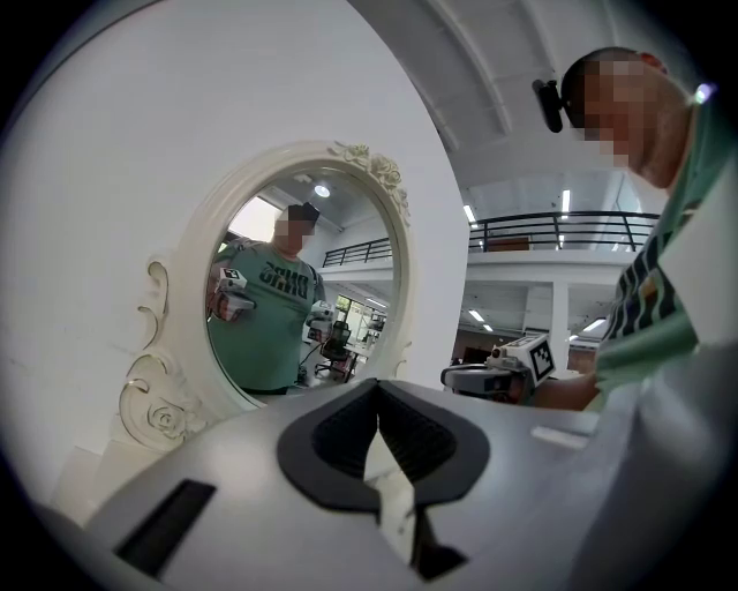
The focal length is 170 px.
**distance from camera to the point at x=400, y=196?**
about 44.4 centimeters

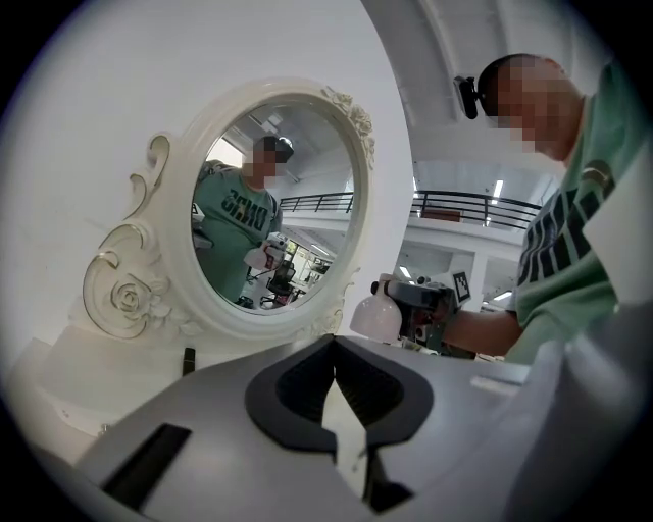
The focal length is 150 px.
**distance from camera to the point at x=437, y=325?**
about 23.0 centimeters

